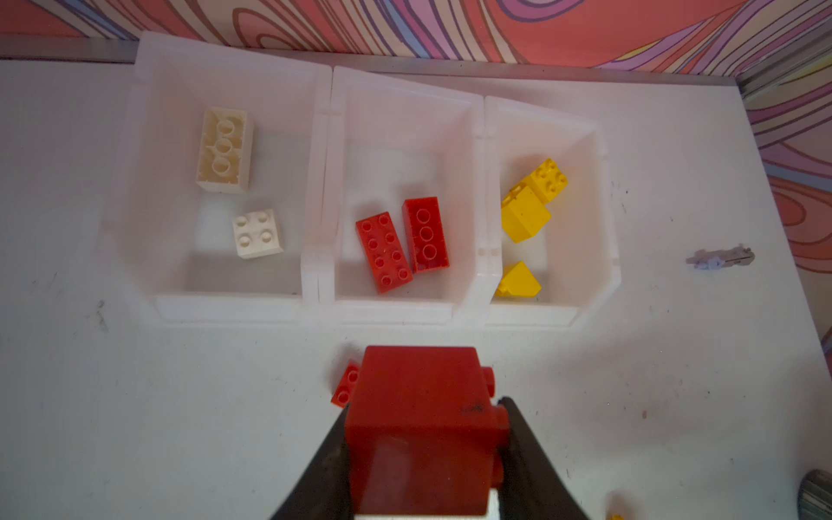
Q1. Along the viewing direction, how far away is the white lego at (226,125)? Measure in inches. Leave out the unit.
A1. 9.7

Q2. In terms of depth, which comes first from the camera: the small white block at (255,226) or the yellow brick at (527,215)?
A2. small white block

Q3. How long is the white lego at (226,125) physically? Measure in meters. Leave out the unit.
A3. 0.067

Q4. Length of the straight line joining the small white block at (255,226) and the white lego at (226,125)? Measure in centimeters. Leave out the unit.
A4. 8.5

